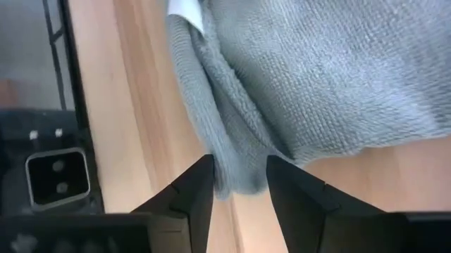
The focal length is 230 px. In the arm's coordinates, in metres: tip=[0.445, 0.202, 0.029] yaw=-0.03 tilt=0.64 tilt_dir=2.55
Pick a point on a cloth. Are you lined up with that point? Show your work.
Cloth: pixel (313, 76)
Where the gripper would land, going straight down: (259, 161)
Gap right in the picture: about 0.026 m
Gap up in the picture: about 0.043 m
Picture right, in the arm's axes = (cos(yaw), sin(yaw)) = (cos(-0.03), sin(-0.03)) = (1.000, -0.030)
Picture up, in the arm's axes = (-sin(yaw), cos(yaw)) = (0.030, 1.000)
Move = gap right * picture right + gap up * picture up = 0.026 * (1.000, -0.030) + 0.043 * (0.030, 1.000) = (0.027, 0.042) m
Goal = tip + move = (0.445, 0.202) + (0.027, 0.042) = (0.472, 0.244) m
Distance to move = sqrt(0.027^2 + 0.042^2) = 0.050 m
Lined up (within 0.02 m)? 0.050 >= 0.02, so no
